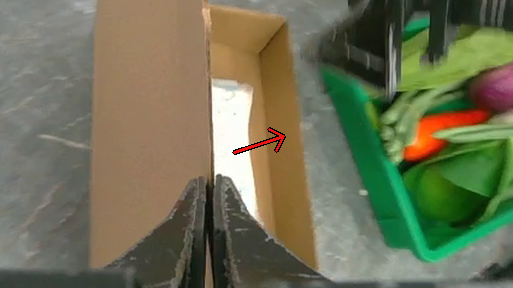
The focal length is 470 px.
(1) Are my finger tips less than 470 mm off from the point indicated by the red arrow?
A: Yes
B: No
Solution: A
